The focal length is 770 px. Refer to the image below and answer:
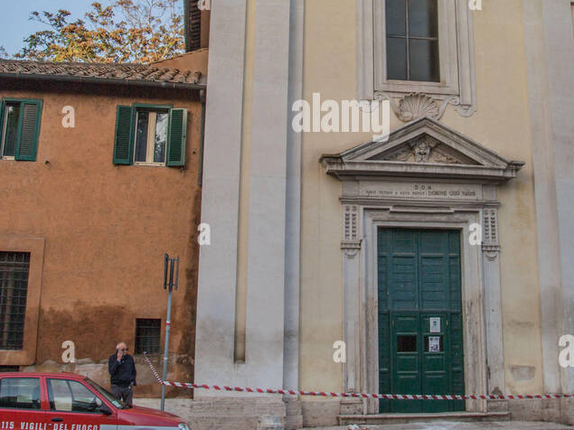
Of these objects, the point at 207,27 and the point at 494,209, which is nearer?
the point at 494,209

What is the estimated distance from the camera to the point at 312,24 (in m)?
14.6

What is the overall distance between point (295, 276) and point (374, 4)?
5594 mm

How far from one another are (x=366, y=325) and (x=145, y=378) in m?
4.11

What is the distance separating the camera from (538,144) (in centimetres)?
1458

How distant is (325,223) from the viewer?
13.9 metres

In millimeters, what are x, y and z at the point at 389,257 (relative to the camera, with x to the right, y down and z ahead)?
(1865, 773, 14035)

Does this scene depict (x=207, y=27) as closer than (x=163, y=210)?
No

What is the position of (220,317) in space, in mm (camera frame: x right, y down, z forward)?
(-1092, 1686, 13076)

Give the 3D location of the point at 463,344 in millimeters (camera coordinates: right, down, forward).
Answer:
(3172, 2320, 13873)

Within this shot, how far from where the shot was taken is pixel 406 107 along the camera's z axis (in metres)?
14.4

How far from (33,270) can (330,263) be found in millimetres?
5415

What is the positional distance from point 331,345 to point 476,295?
2791mm

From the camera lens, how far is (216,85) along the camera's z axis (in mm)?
13834

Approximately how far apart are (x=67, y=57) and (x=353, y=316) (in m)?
20.0

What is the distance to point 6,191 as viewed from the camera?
14821mm

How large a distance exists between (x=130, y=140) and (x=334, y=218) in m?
4.29

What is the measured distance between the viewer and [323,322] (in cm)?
1359

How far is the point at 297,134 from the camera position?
46.2 ft

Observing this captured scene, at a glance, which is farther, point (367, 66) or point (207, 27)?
point (207, 27)

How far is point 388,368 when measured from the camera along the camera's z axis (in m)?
13.7
